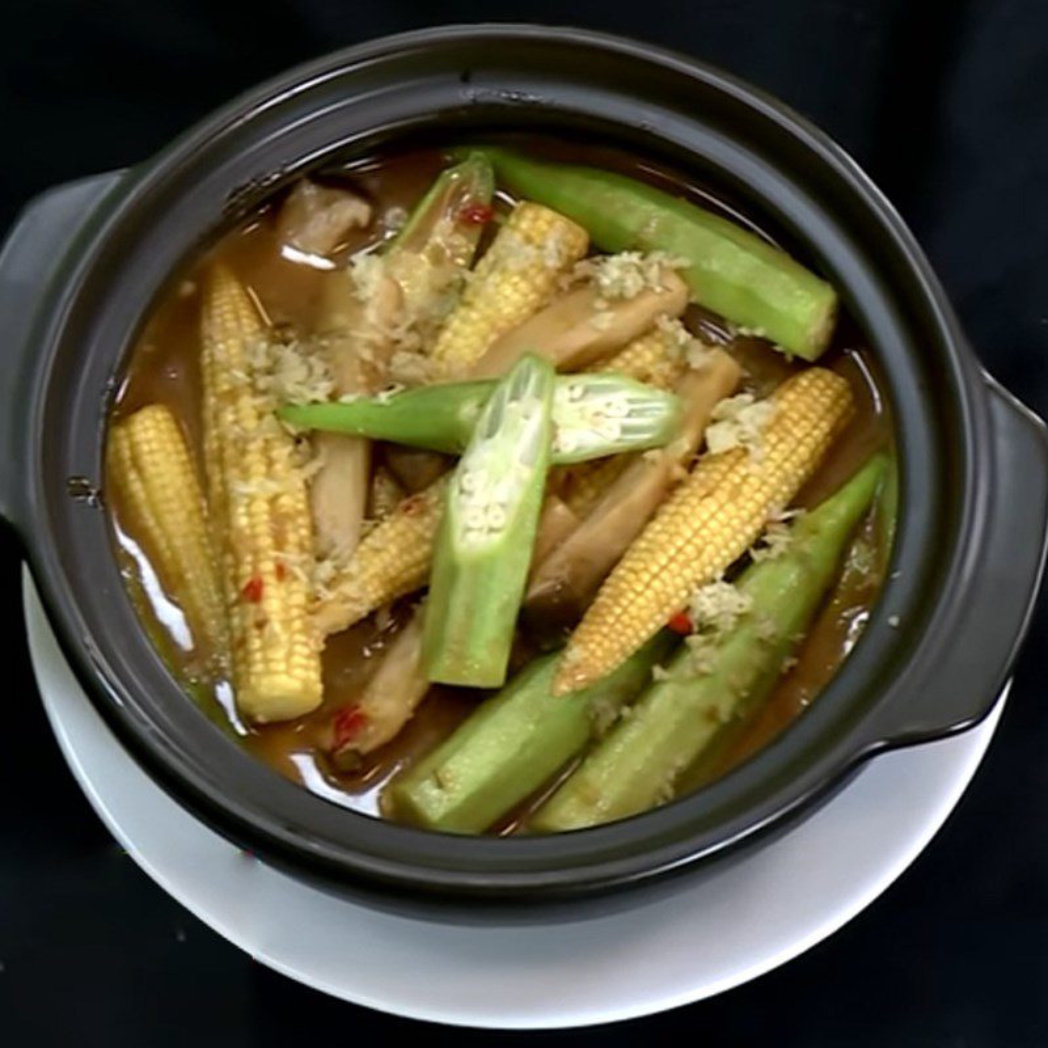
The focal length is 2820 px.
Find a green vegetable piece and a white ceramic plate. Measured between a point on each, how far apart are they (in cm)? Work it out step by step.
Green vegetable piece: pixel (463, 404), depth ≈ 54.8 cm
White ceramic plate: pixel (542, 951), depth ≈ 56.2 cm
Offset in the image plane ≈ 11.0 cm
Depth offset = 56.2 - 54.8 = 1.4 cm
Total distance = √(offset in the image plane² + depth offset²) = √(11.0² + 1.4²) = 11.1 cm
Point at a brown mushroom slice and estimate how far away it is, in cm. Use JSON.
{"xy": [351, 375], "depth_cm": 56.5}
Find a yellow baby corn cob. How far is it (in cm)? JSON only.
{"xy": [256, 514], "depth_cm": 55.4}
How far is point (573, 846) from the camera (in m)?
0.51
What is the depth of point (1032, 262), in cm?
67.6
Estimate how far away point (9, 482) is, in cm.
53.7
